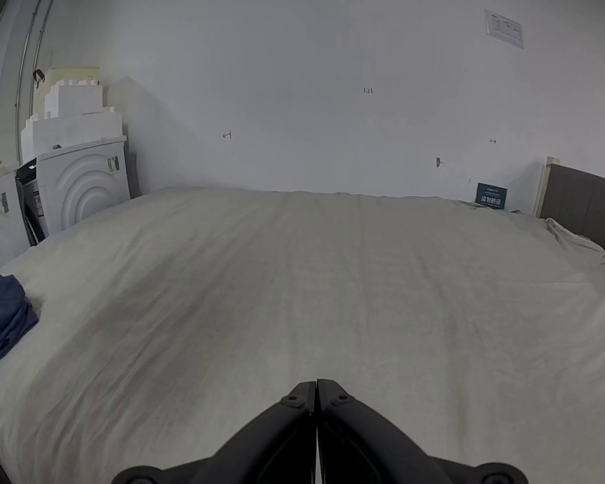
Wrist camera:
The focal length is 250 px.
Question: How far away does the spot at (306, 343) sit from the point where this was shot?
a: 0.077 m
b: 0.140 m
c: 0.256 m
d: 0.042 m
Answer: c

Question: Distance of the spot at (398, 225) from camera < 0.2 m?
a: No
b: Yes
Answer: a

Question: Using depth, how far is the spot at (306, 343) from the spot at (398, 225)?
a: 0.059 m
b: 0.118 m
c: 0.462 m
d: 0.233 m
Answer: c

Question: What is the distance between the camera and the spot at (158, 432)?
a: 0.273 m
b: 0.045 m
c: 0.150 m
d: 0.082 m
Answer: c

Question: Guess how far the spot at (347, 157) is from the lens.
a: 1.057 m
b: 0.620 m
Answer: a

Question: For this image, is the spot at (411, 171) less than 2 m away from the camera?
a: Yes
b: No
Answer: a

